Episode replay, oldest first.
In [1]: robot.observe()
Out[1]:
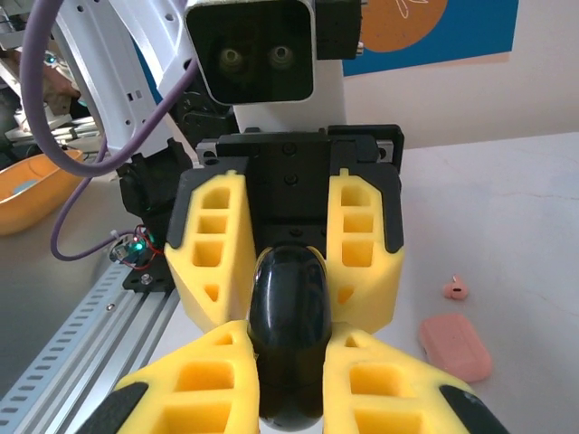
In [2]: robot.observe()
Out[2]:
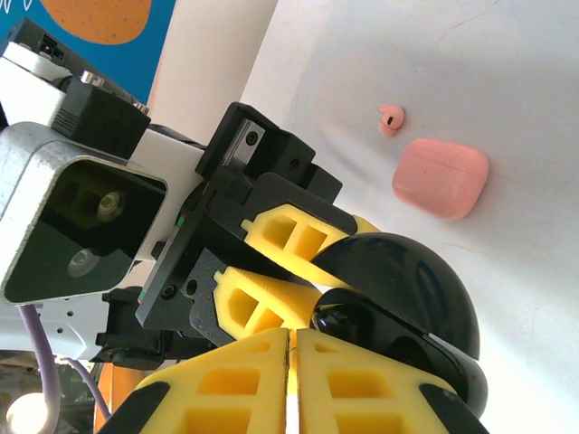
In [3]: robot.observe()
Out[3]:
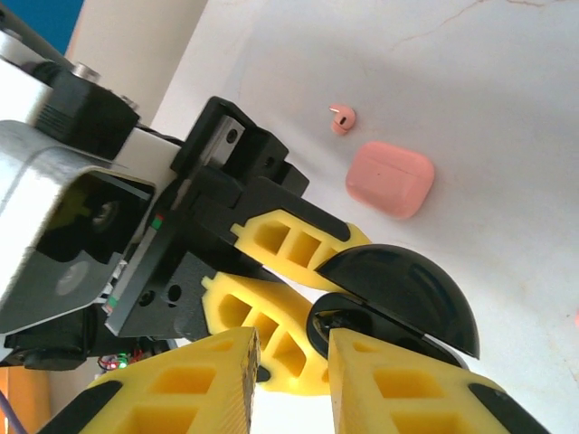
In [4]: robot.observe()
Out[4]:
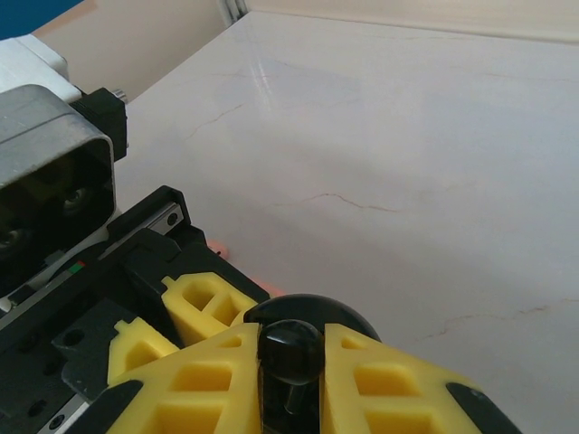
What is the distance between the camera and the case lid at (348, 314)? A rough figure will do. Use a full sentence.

The camera is separated from the case lid at (348, 314) by 11cm.

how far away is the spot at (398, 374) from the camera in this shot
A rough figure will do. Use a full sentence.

From the lens, the spot at (398, 374) is about 7cm away.

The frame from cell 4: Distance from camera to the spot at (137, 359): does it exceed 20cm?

No

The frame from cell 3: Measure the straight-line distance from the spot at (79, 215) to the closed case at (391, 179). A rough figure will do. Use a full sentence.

The estimated distance from the closed case at (391, 179) to the spot at (79, 215) is 18cm.

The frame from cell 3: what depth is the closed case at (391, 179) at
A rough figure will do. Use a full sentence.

From where the picture was taken, the closed case at (391, 179) is about 23cm away.

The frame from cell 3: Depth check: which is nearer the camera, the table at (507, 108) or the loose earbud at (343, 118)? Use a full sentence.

Of the table at (507, 108) and the loose earbud at (343, 118), the shallower in depth is the table.

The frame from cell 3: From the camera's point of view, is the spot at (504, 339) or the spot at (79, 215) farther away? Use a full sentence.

Of the two, the spot at (79, 215) and the spot at (504, 339), the farther is the spot at (504, 339).

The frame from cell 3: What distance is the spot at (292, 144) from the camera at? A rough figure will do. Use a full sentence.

From the lens, the spot at (292, 144) is about 33cm away.

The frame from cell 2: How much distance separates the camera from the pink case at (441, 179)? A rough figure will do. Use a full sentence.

The scene depth at the pink case at (441, 179) is 21cm.

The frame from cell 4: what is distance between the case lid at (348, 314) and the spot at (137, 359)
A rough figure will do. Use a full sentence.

As the crow flies, the case lid at (348, 314) to the spot at (137, 359) is 7cm.

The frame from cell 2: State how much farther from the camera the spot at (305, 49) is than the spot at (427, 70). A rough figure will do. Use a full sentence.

Relative to the camera, the spot at (305, 49) is deeper than the spot at (427, 70) by 17cm.

